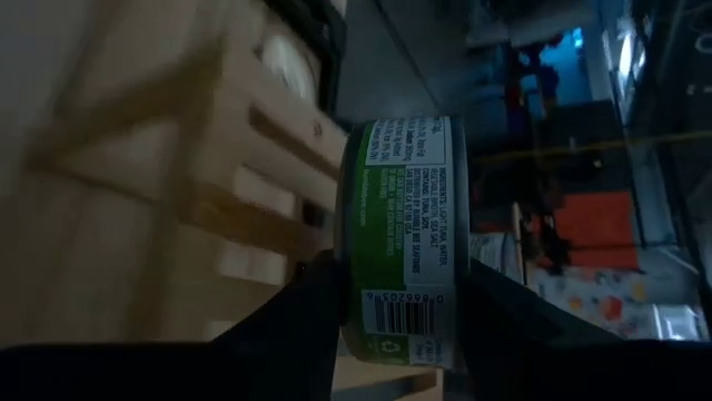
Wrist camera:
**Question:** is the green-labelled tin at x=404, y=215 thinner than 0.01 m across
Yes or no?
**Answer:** No

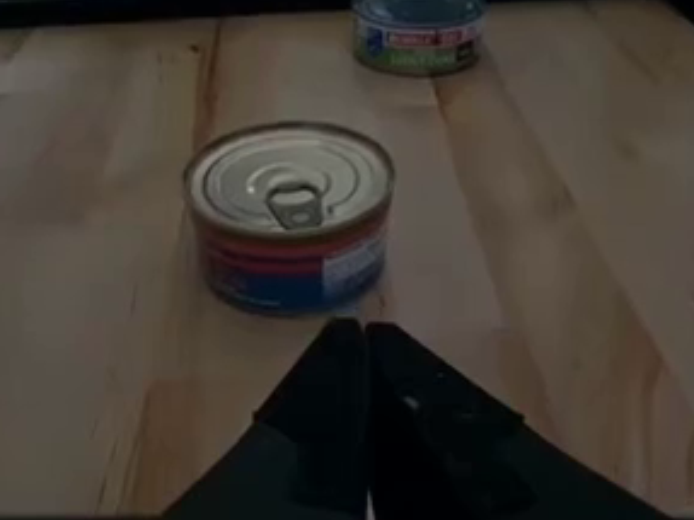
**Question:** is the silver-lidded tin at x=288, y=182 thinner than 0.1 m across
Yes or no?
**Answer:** Yes

